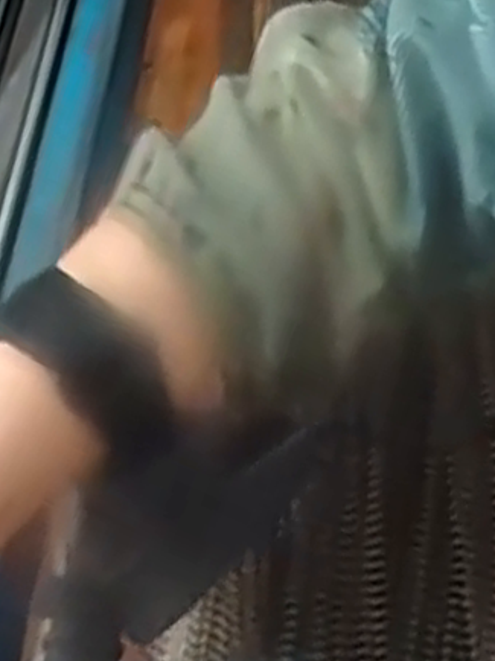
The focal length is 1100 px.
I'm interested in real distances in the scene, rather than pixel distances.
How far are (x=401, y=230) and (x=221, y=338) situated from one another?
5.7cm

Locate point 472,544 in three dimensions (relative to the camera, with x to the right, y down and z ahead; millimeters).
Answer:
(88, 84, 427)

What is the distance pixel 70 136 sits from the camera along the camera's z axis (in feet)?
1.51

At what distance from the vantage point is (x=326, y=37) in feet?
1.02

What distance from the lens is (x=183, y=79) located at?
0.58 m

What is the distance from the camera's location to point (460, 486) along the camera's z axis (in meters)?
0.43

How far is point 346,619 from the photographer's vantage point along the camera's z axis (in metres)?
0.40

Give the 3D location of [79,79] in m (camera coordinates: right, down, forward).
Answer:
(-0.071, -0.107, 0.473)

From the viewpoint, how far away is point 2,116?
1.946 feet

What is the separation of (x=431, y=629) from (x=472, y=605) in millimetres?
21

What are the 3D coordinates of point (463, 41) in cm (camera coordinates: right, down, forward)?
(5.6, -7.4, 27.6)

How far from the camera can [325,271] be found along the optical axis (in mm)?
303

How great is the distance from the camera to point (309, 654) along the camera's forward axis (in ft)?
1.27

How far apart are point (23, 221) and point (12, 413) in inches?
7.65

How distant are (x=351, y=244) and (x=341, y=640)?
162mm

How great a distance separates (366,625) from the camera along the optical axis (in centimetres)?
39.7
